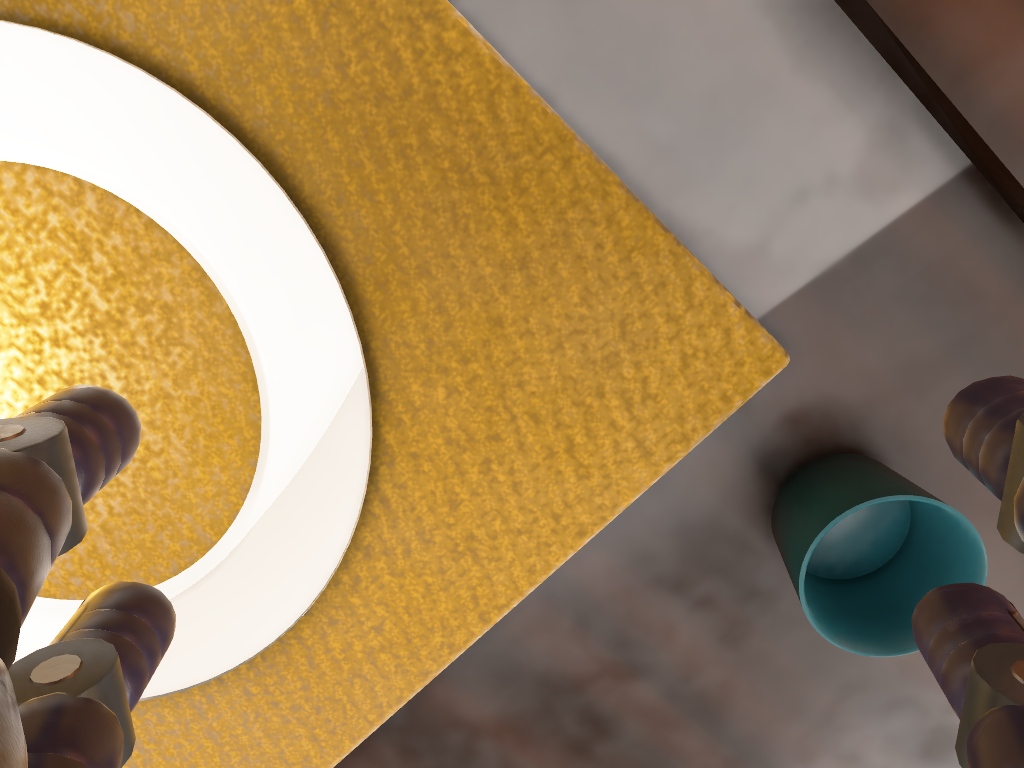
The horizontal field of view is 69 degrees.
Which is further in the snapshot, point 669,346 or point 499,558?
point 499,558

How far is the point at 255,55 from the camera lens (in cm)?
27.8

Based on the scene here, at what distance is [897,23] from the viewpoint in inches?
10.22

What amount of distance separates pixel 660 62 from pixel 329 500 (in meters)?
0.224

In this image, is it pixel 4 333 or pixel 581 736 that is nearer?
pixel 4 333

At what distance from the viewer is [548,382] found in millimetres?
310

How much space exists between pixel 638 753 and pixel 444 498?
0.571ft

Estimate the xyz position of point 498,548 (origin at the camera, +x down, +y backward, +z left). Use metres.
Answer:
(0.074, -0.333, 0.006)

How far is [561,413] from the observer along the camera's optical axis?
31.4 centimetres

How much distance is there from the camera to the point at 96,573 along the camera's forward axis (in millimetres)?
345

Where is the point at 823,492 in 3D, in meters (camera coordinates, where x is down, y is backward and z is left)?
(0.044, -0.297, -0.125)

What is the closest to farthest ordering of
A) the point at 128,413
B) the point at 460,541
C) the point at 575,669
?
the point at 128,413 → the point at 460,541 → the point at 575,669

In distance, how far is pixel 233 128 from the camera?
0.286m

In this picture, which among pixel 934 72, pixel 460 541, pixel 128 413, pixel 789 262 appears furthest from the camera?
pixel 460 541

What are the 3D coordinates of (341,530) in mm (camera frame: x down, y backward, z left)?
(64, -323, 74)

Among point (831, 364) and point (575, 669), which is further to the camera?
point (575, 669)

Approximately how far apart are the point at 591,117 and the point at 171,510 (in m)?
0.250

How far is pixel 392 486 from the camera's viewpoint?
32.7cm

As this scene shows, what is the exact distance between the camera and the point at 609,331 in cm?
30.3

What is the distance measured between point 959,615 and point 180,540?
0.309 m

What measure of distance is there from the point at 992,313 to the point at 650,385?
14.5 centimetres

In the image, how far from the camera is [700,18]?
11.01 inches

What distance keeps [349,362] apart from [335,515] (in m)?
0.070
